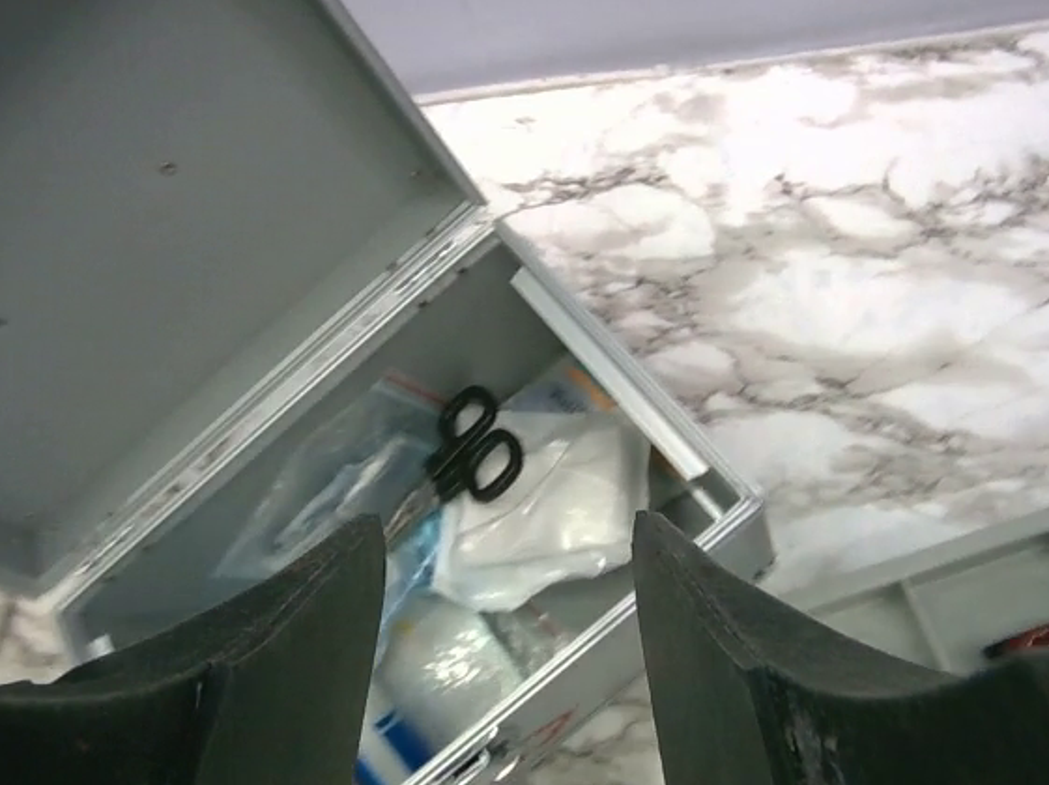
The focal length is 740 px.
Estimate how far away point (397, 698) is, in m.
0.37
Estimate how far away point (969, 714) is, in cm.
3.8
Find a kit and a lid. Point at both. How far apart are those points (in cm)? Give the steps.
Kit: pixel (214, 243), depth ≈ 28.8 cm
Lid: pixel (180, 167), depth ≈ 26.5 cm
Offset across the image ≈ 2.2 cm
Depth offset = 28.8 - 26.5 = 2.3 cm
Straight-line distance = sqrt(offset across the image^2 + depth offset^2) = sqrt(2.2^2 + 2.3^2) = 3.2 cm
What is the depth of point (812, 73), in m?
0.41
